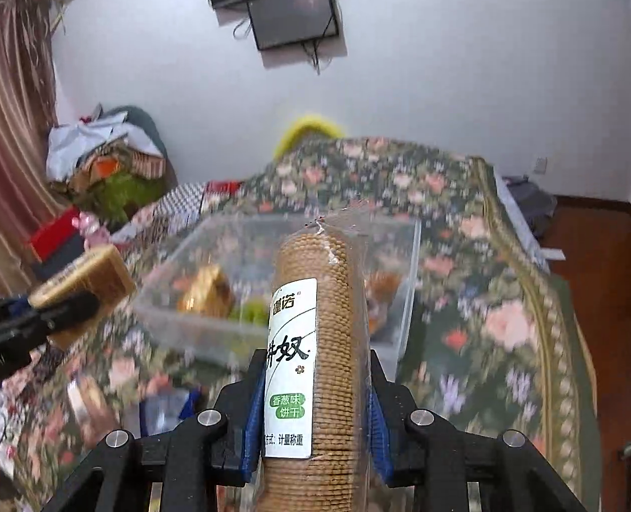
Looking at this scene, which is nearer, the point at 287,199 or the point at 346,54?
the point at 287,199

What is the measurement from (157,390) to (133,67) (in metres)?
1.86

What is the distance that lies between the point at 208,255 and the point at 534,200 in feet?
4.58

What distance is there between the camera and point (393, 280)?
267 millimetres

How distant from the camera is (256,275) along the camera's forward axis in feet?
1.22

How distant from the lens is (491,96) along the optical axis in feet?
3.87

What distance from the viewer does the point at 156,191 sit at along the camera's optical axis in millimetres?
1559

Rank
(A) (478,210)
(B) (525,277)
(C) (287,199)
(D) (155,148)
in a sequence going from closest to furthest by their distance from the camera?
(B) (525,277)
(A) (478,210)
(C) (287,199)
(D) (155,148)

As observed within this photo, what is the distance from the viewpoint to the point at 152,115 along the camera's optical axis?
4.902ft

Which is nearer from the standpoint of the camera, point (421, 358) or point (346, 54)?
point (421, 358)

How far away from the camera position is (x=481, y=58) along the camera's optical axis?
107.8cm

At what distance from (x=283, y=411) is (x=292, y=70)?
5.070ft

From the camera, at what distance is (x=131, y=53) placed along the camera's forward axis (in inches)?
49.75

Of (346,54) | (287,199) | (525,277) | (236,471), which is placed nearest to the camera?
(236,471)

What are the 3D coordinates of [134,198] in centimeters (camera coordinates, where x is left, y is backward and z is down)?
(96.0, -143.1, -32.5)

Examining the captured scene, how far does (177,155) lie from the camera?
5.373ft

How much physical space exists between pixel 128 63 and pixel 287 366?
2.00m

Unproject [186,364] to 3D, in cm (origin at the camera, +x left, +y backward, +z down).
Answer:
(13.2, -28.2, 10.8)

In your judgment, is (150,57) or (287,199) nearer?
(287,199)

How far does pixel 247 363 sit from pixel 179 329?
6.8 centimetres

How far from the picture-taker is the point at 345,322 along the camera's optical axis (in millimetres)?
96

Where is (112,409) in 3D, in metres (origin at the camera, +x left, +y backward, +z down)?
(0.212, -0.241, 0.154)

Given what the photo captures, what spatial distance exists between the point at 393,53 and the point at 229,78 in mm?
802
